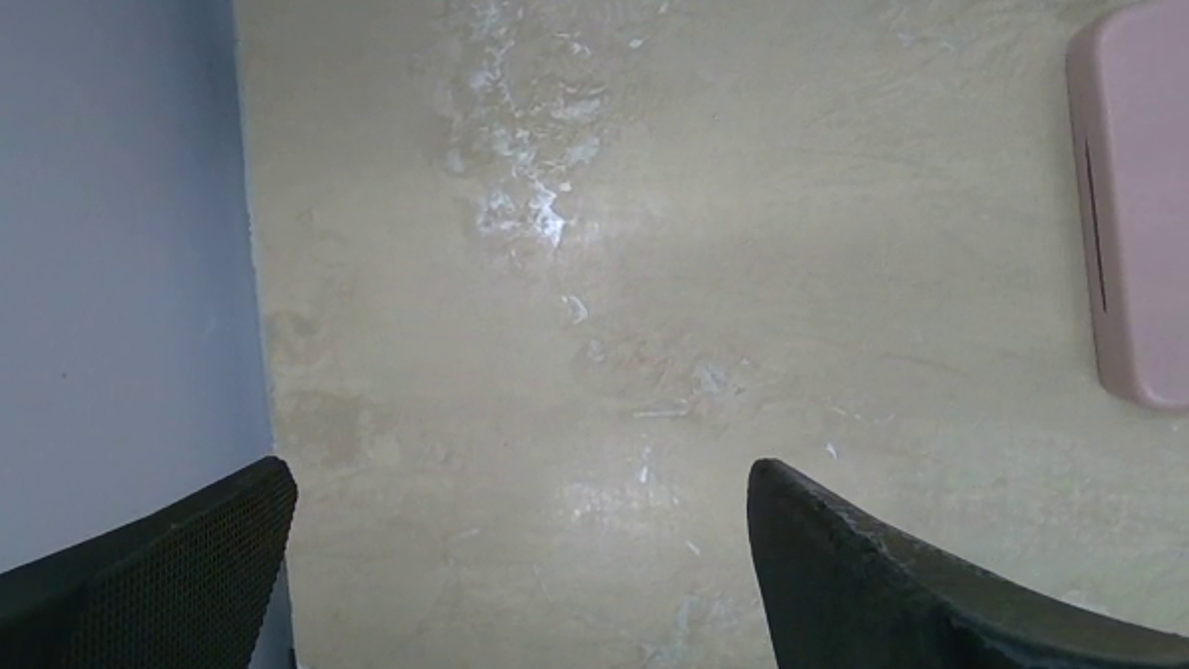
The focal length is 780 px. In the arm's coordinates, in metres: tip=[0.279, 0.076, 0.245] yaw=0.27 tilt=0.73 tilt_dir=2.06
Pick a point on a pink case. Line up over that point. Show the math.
Pink case: pixel (1130, 60)
Where the gripper would land: (629, 340)
Offset right in the image ≈ 0.193 m
Offset up in the image ≈ 0.116 m
Image right, in the arm's axes = (cos(yaw), sin(yaw)) = (cos(0.27), sin(0.27)) = (0.964, 0.267)
Image up, in the arm's axes = (-sin(yaw), cos(yaw)) = (-0.267, 0.964)
Move = offset right × image right + offset up × image up = 0.193 × (0.964, 0.267) + 0.116 × (-0.267, 0.964) = (0.155, 0.163) m
Goal = tip + move = (0.279, 0.076) + (0.155, 0.163) = (0.434, 0.239) m
Distance to move = √(0.155² + 0.163²) = 0.225 m
Lined up already (within 0.02 m)? 0.225 ≥ 0.02, so no
